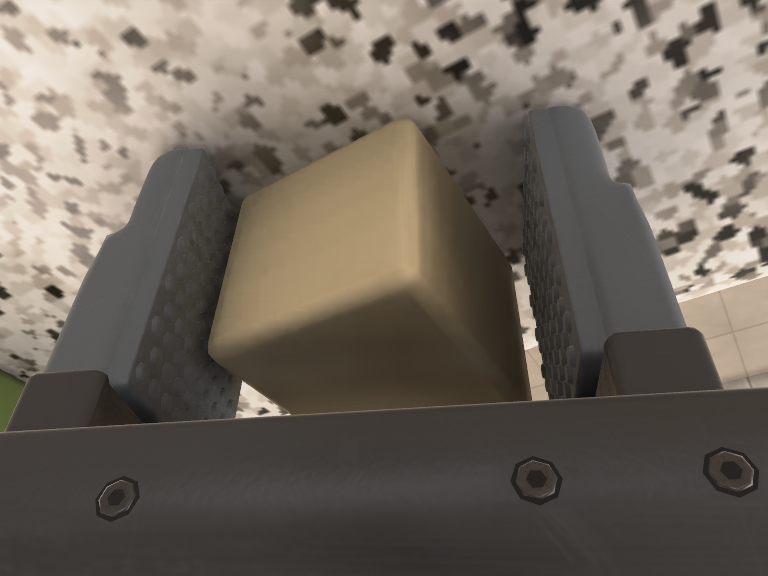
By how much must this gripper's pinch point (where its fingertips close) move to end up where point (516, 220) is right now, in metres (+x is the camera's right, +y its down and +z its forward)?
(0.029, 0.003, 0.003)

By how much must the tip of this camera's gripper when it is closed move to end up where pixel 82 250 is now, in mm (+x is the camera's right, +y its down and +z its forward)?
(-66, 9, 12)

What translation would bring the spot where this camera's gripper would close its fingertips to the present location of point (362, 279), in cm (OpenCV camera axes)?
(-0.2, 1.6, -3.9)

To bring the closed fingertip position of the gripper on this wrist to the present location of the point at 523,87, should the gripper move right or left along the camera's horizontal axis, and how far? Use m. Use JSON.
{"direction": "right", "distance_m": 0.025}

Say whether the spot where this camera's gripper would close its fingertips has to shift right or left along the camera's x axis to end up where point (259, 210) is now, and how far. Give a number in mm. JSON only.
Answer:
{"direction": "left", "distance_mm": 22}

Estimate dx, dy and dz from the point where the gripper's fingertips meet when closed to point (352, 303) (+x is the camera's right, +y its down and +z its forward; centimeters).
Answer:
(-0.3, 1.9, -3.8)

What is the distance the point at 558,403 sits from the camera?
0.07 m

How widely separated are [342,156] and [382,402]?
0.146ft

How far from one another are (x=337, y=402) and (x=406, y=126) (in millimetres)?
50

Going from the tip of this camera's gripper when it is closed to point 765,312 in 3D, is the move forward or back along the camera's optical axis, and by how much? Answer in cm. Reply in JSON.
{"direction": "forward", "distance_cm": 116.3}

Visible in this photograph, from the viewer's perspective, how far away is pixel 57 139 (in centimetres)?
11.9

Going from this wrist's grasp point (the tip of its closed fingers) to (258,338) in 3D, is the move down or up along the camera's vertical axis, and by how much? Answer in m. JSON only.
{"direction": "down", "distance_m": 0.025}

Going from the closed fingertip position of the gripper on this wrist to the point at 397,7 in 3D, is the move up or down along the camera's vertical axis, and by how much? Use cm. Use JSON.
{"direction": "up", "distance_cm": 2.7}

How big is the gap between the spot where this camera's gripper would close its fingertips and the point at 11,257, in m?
0.09

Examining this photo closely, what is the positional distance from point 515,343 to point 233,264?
0.05 meters

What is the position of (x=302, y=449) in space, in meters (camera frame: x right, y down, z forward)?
(-0.009, 0.017, 0.067)

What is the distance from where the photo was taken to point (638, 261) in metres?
0.09

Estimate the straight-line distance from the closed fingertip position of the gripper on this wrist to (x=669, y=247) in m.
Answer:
0.06

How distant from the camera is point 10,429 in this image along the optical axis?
0.08 m

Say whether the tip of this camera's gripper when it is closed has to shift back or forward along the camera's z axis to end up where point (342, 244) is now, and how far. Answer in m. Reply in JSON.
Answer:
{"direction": "back", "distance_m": 0.031}
